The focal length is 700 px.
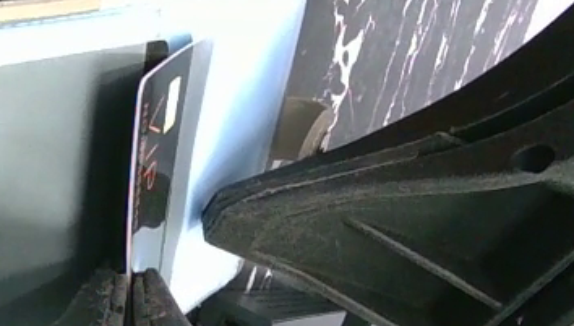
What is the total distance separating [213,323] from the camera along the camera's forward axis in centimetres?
22.6

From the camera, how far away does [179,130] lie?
6.43 inches

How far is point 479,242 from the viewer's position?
200 mm

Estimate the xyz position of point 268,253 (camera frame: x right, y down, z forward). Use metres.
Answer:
(-0.006, 0.025, 0.194)

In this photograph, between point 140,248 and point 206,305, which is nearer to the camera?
point 140,248

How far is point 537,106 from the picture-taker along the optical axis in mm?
193

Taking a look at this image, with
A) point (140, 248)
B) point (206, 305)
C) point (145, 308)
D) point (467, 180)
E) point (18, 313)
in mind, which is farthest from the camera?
point (206, 305)

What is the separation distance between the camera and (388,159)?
7.49 inches

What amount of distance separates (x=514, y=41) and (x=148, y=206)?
57.9cm

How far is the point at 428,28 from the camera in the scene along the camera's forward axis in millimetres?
380

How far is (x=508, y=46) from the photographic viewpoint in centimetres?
64.8

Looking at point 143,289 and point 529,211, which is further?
point 529,211

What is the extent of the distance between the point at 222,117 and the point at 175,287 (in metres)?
0.049

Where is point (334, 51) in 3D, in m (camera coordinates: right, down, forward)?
(0.016, -0.040, 0.265)

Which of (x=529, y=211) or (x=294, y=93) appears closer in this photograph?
(x=529, y=211)

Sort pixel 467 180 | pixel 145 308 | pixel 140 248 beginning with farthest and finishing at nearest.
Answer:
pixel 467 180
pixel 140 248
pixel 145 308

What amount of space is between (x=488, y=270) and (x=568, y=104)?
0.047 m

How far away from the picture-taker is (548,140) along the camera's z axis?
182mm

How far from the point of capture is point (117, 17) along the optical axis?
0.431 feet

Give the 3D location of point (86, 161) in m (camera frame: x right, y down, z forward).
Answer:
(-0.040, 0.000, 0.137)

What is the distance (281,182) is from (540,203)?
6.5 cm

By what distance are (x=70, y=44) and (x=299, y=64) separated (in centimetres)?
12.5

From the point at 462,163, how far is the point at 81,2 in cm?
10.3
